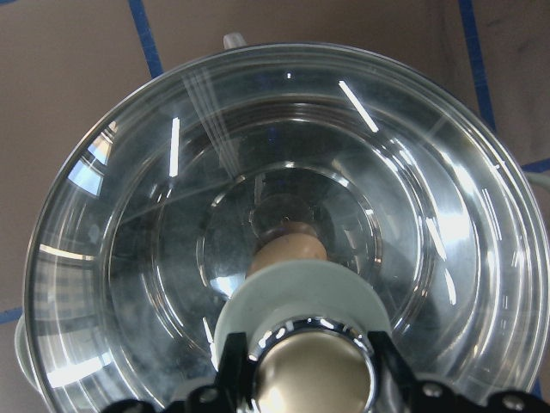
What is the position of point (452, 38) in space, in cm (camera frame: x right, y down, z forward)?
(13.2, -12.7, 30.3)

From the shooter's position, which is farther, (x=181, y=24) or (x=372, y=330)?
(x=181, y=24)

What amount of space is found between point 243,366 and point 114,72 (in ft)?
0.844

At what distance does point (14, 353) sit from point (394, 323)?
319mm

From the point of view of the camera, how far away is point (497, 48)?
305 mm

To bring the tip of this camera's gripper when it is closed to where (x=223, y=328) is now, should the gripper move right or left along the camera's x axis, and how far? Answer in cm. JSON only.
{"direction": "left", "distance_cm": 3.3}

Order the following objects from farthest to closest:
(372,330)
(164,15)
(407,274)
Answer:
(164,15)
(407,274)
(372,330)

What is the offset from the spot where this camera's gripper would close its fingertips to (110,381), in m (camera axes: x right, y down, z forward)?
(-0.098, 0.031, 0.044)

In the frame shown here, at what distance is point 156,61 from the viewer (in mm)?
303

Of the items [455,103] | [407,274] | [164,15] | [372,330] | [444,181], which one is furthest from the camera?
[164,15]

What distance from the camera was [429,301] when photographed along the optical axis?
247 mm

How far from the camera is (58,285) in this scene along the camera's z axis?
184mm

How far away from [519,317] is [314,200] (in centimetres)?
13.6

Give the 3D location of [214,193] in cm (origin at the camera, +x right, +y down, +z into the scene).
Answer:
(-4.3, -0.7, 26.1)

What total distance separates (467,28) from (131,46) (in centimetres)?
25.6

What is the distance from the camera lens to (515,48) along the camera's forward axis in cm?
30.5

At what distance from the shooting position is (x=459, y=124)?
0.583ft

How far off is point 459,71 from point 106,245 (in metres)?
0.280

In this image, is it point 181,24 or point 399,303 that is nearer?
point 399,303

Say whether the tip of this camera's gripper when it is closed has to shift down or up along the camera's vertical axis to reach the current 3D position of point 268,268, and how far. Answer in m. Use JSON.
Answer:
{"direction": "up", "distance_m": 0.034}

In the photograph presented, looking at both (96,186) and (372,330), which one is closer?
(372,330)

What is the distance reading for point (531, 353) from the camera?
185 millimetres

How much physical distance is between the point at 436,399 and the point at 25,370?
0.207 meters

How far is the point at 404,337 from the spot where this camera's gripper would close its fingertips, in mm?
120

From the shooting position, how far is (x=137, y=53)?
30.2 cm

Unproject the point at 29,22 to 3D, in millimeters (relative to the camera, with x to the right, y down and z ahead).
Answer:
(-189, -136, 296)

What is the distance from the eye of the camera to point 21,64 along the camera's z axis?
0.988ft
